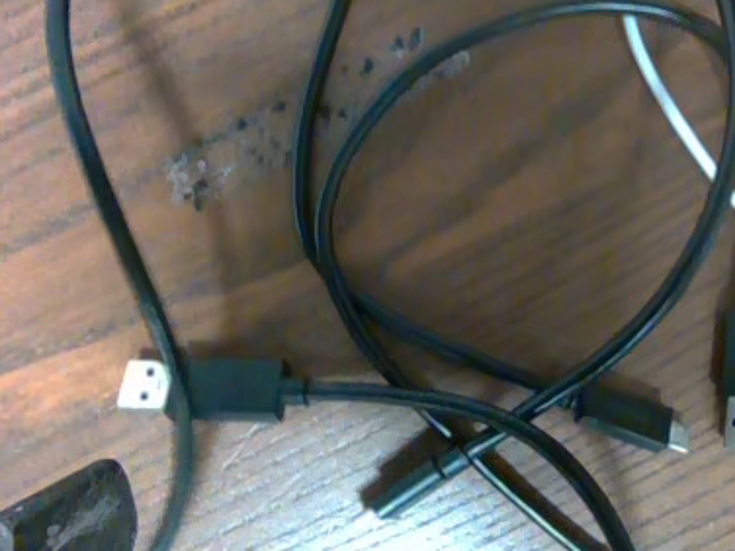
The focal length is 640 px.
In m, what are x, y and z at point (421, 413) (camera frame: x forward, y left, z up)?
(0.151, -0.013, -0.033)

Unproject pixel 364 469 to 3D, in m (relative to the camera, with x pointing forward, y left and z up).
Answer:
(0.154, 0.000, -0.048)

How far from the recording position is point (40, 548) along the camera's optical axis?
3.01 inches

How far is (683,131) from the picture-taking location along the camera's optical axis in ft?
0.485

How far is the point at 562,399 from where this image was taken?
0.138 m

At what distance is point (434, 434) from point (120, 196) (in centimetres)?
10.0

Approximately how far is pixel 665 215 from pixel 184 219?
0.120 m

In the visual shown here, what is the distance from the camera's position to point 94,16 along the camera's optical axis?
17.6 centimetres

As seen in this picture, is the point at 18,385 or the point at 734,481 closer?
the point at 734,481

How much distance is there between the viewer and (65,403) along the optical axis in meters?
0.167

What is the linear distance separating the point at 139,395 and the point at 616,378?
0.116m

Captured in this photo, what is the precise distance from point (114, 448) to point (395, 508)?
0.073 meters

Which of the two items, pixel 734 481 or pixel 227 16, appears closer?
pixel 734 481

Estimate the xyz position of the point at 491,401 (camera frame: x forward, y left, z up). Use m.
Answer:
(0.150, -0.030, -0.030)

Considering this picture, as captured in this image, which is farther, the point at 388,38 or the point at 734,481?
the point at 388,38

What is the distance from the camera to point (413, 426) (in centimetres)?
15.3

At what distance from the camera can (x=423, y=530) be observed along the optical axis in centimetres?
15.1

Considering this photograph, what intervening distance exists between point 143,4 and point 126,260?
67mm

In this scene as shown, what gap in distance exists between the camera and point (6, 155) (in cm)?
17.6

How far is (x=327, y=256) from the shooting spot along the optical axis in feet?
0.509
